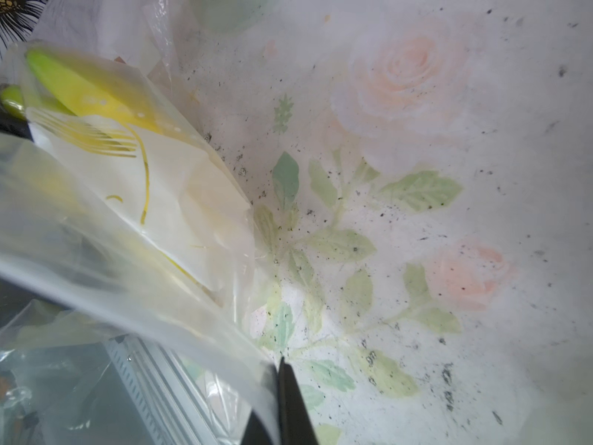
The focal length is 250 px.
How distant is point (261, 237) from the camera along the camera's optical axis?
0.263m

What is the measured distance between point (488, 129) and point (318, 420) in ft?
0.852

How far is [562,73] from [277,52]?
0.714 ft

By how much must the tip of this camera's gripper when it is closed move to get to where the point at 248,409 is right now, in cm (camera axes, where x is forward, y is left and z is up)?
(17.4, 4.8, -14.0)

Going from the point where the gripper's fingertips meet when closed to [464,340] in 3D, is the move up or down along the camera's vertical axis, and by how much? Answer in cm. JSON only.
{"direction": "down", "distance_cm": 2.4}

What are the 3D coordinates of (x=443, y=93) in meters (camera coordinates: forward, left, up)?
(0.193, -0.106, 0.087)

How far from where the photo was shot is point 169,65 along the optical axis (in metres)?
0.340

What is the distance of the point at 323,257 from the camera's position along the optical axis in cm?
23.1

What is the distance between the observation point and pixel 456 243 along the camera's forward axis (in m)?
0.186

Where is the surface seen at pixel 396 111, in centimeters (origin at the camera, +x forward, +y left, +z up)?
(20.7, -7.8, 8.2)

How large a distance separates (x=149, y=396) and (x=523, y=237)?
1.486 ft

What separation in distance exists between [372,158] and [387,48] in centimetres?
8.2

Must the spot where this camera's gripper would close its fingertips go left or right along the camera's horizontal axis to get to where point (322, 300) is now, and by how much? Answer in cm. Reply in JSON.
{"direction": "right", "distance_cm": 3.0}

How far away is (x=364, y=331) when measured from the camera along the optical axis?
0.213 m

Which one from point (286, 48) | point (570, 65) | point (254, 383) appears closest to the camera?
point (254, 383)

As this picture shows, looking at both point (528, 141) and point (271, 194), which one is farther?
point (271, 194)

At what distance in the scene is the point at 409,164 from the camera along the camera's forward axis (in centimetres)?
20.2

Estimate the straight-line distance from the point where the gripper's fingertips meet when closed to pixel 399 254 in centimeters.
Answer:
14.3

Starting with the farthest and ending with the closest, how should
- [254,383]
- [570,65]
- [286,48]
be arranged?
[286,48]
[570,65]
[254,383]

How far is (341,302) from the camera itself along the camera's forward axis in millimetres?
222

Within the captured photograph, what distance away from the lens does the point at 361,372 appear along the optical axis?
0.213 m

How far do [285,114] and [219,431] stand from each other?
34.6cm

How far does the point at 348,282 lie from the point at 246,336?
0.404ft

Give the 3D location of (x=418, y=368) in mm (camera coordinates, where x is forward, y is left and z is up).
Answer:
(194, -93, -104)

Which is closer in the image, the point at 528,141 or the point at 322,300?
the point at 528,141

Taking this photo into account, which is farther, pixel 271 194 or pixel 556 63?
pixel 271 194

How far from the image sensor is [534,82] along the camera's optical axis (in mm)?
172
